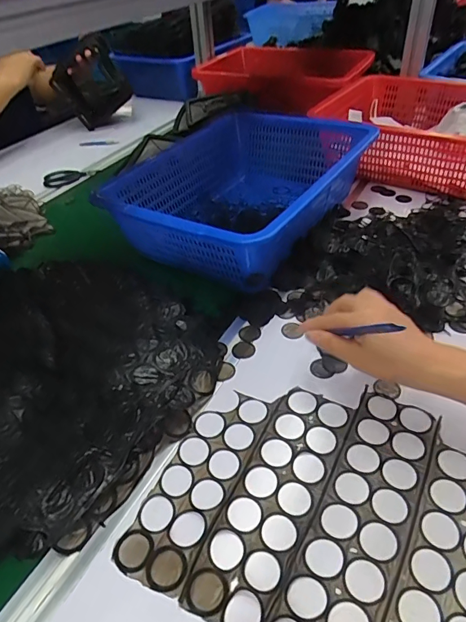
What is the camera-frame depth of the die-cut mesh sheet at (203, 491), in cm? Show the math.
Edge pixels: (256, 399), (160, 593)
Physical span parallel to the image plane ≈ 20.2 cm
Span in pixels = sqrt((256 - 160)^2 + (593 - 399)^2) = 216 px
Focal length ≈ 430 px
Distance from the camera = focal length * physical span / span in pixels = 430 * 20.2 / 216 = 40.2 cm
